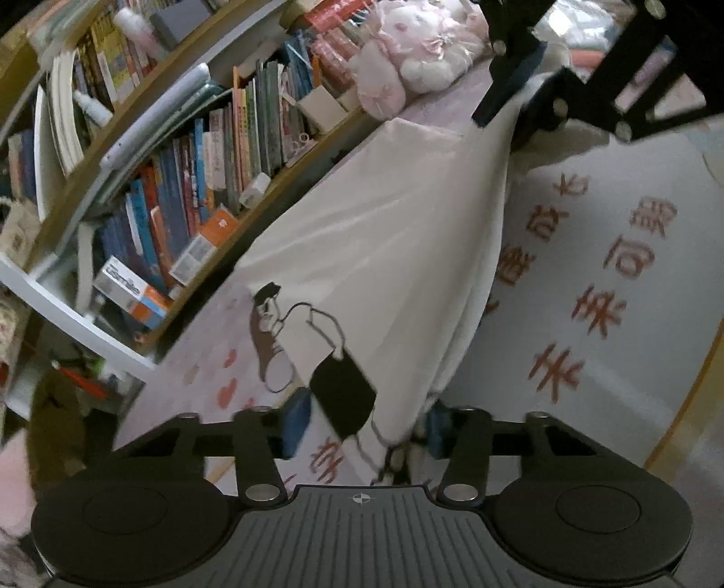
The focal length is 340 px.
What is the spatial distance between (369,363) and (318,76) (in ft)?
1.627

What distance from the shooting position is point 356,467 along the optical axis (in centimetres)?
16.2

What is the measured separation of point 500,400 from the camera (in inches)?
5.62

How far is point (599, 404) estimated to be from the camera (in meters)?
0.111

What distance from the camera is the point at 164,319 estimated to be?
519 mm

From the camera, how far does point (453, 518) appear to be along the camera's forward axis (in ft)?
0.169

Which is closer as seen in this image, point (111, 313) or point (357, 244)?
point (357, 244)

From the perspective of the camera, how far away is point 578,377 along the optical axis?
0.123 metres

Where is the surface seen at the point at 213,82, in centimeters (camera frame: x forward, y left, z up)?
(40.7, 23.8, 36.3)

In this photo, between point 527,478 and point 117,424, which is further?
point 117,424

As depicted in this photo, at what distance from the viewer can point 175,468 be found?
62mm

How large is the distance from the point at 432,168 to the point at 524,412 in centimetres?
20.3

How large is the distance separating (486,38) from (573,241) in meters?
0.460

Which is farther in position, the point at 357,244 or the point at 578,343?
the point at 357,244

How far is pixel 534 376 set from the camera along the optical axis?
13.8 centimetres

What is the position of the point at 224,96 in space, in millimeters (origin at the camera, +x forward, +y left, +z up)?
(457, 237, 369)

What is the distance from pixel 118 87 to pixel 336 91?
0.393 meters
